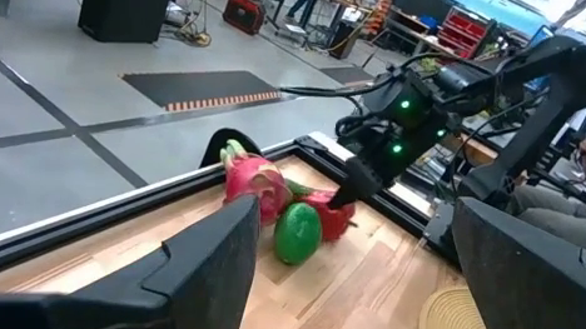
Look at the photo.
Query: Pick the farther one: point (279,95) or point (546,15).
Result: point (546,15)
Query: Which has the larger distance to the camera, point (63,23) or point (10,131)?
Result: point (63,23)
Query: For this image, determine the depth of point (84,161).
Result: 1.95 metres
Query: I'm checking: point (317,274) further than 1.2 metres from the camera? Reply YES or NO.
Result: NO
